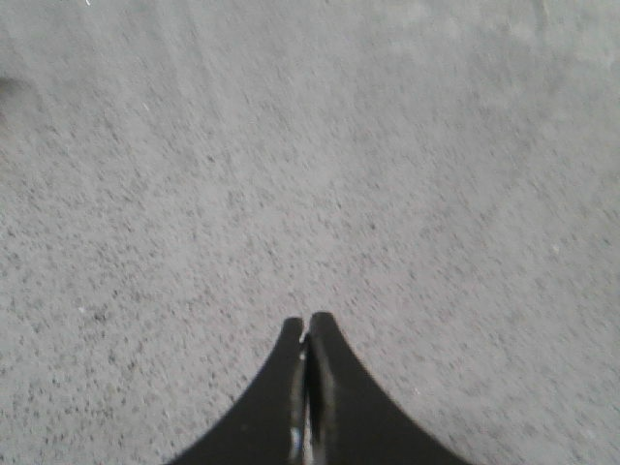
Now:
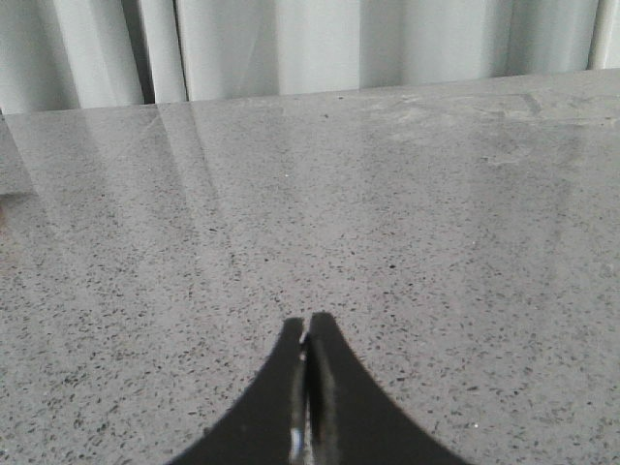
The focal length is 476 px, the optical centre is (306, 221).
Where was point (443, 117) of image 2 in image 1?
[448, 25]
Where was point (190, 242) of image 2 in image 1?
[190, 173]
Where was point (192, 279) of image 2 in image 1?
[195, 219]
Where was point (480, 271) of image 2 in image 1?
[446, 241]
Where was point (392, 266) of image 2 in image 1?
[373, 227]
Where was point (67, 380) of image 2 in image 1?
[96, 317]
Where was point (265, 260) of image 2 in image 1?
[260, 204]
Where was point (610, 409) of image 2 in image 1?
[515, 385]
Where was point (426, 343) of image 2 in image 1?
[390, 311]
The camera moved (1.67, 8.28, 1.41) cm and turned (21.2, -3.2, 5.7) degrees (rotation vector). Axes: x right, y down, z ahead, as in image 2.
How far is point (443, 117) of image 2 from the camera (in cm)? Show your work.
In image 1: (448, 25)
Lens distortion: small
With the camera's turn undone = (448, 25) rotated by (-21.2, 3.2, -5.7) degrees = (454, 196)
Disparity in y = 196 - 117 = 79 px
Pixels from centre = 196 - 221 = -25 px
Depth = (focal length * move down - pixels from centre * move ahead) / disparity = (476 * 8.28 - (-25) * 1.41) / 79 = (3941.28 - (-35.25)) / 79 = 3976.53 / 79 = 50.3 cm
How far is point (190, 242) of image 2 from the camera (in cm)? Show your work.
In image 1: (190, 173)
Lens distortion: small
With the camera's turn undone = (190, 173) rotated by (-21.2, 3.2, -5.7) degrees = (219, 363)
Disparity in y = 363 - 242 = 121 px
Pixels from centre = 363 - 221 = 142 px
Depth = (focal length * move down - pixels from centre * move ahead) / disparity = (476 * 8.28 - 142 * 1.41) / 121 = (3941.28 - 200.22) / 121 = 3741.06 / 121 = 30.9 cm
